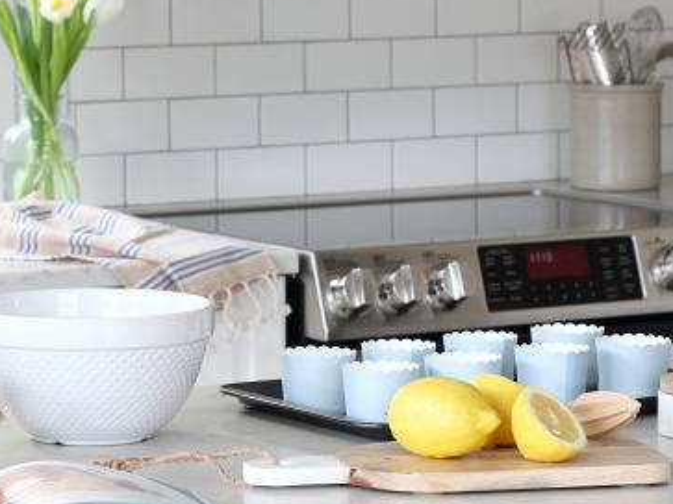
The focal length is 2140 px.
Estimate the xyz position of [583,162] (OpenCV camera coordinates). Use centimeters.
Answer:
(51, -18, 441)

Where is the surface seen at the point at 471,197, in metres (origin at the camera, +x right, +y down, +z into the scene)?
(0.28, -0.11, 4.37)

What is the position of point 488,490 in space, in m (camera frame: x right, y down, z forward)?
(0.13, 0.20, 1.84)

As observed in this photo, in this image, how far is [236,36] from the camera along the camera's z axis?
419 centimetres

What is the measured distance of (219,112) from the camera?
13.8 feet

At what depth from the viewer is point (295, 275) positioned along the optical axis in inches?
137

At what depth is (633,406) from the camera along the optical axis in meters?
1.97

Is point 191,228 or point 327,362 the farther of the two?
point 191,228

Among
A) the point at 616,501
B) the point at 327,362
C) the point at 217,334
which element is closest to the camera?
the point at 616,501

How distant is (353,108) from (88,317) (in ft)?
7.50

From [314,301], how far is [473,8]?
3.83 feet

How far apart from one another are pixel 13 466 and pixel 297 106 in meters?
2.53

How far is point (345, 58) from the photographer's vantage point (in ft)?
14.2

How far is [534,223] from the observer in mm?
3900

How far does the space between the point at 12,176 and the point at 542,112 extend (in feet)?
4.23

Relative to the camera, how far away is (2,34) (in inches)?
145

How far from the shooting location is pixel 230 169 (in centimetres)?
423

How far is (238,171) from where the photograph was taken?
424cm

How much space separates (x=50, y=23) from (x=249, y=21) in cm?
60

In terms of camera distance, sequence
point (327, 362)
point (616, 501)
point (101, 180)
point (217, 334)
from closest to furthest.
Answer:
point (616, 501) → point (327, 362) → point (217, 334) → point (101, 180)

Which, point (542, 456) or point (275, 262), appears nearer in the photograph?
point (542, 456)

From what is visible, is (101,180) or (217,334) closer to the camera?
(217,334)

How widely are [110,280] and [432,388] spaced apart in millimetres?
1514
